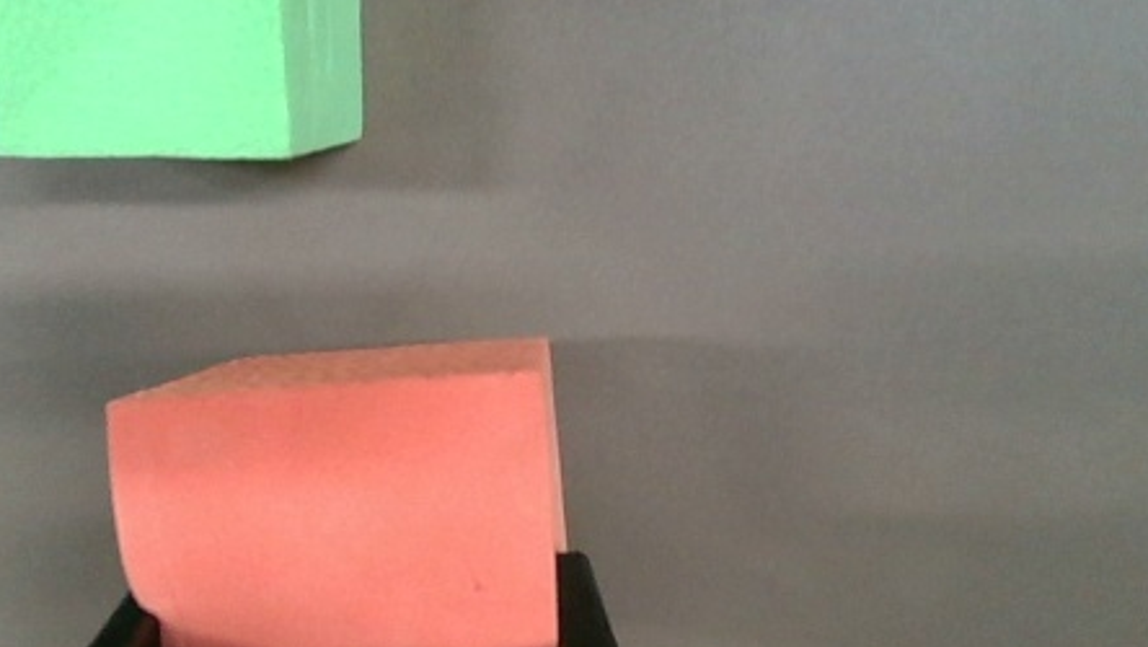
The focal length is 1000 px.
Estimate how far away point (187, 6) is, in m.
0.16
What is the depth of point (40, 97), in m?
0.16
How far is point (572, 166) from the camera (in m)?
0.22
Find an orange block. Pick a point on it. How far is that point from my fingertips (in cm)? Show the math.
Where the fingertips would meet: pixel (369, 594), depth ≈ 16.4 cm
Orange block: pixel (340, 521), depth ≈ 12.5 cm
Forward = object depth − fingertip depth = 12.5 − 16.4 = -3.9 cm
Right of the fingertips ≈ -0.1 cm
Down from the fingertips ≈ -2.3 cm
Distance = √(forward² + right² + down²) = √((-3.9)² + (-0.1)² + (-2.3)²) = 4.5 cm
